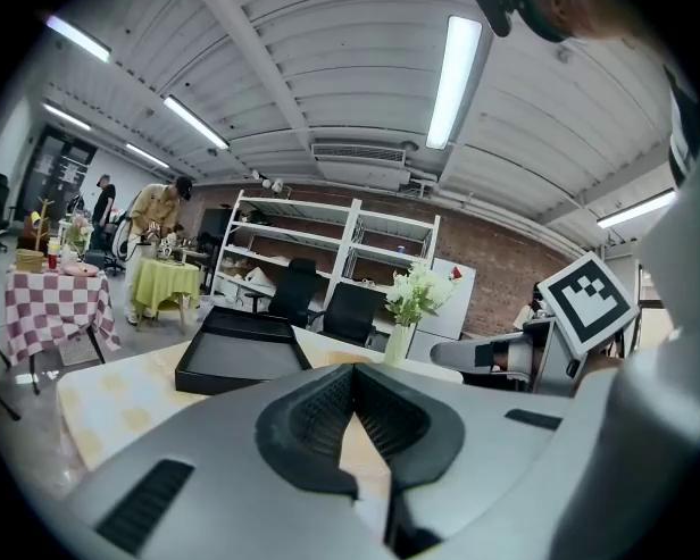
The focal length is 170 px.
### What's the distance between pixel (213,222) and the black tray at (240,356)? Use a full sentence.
The segment joining pixel (213,222) and the black tray at (240,356) has a length of 378 centimetres.

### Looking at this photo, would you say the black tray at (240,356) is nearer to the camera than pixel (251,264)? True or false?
True.

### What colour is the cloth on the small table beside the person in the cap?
Yellow-green

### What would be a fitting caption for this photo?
A gripper reaches over a table in a workshop-like room with shelves and a brick wall.

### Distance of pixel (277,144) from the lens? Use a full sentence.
Relative to the camera, pixel (277,144) sits at a depth of 234 centimetres.

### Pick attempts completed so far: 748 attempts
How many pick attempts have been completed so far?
748 attempts

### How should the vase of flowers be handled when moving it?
Hold the vase gently by its body and keep it upright so the flowers aren't crushed or tipped out.

